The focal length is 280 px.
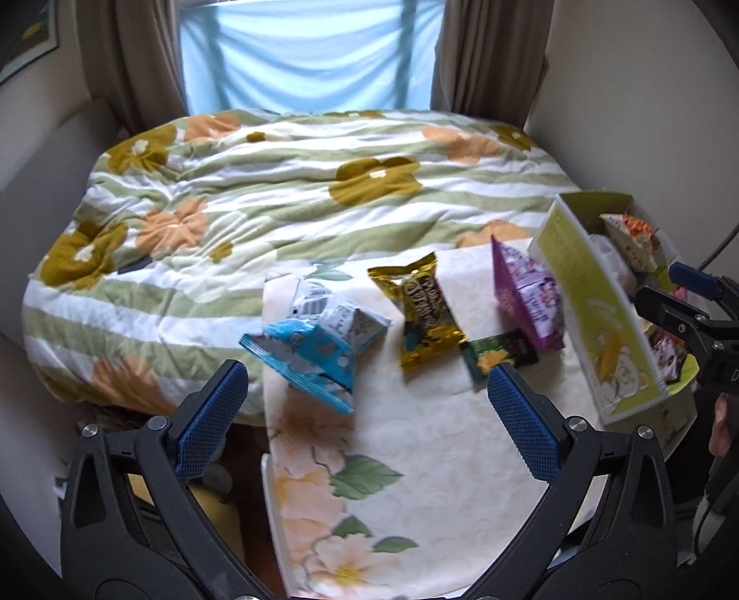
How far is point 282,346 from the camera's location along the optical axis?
24.4cm

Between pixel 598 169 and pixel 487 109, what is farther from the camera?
pixel 487 109

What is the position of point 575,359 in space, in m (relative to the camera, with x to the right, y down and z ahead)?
(0.283, 0.105, 0.306)

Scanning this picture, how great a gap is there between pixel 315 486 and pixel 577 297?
38.4 cm

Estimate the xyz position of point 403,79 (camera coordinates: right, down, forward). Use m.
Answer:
(0.177, -1.057, 1.199)

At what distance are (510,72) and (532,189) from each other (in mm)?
802

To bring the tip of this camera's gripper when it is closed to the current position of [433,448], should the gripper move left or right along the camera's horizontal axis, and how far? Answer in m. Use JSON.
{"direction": "right", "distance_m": 0.066}

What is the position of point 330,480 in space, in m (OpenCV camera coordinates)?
(-0.038, 0.194, 0.230)

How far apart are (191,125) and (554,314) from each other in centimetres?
124.6

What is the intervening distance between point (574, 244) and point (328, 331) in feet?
1.03

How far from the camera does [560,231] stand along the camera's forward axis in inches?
12.53

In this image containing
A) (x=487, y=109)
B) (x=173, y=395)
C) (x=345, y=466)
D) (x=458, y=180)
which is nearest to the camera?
(x=345, y=466)

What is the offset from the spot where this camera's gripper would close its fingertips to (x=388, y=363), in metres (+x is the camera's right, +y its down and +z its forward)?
(0.021, 0.053, 0.175)

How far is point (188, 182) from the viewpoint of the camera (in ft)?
2.53

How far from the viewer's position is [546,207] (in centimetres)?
78.2

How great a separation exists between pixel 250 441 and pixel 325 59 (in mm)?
1639

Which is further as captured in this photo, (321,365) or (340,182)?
(340,182)

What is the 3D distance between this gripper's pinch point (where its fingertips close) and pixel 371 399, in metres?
0.17

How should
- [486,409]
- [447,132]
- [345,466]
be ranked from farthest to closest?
[447,132] → [486,409] → [345,466]

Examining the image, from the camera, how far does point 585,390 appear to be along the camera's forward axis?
278 mm

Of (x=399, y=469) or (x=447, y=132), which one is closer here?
(x=399, y=469)

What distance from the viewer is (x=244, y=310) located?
55.1 cm

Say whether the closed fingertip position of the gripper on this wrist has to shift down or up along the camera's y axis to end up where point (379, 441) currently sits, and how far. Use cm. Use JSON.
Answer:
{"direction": "down", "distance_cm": 12.5}

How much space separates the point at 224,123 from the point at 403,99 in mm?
930

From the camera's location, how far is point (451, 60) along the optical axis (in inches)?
38.20

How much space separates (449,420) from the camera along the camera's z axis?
0.27 m

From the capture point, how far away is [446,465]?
0.24 metres
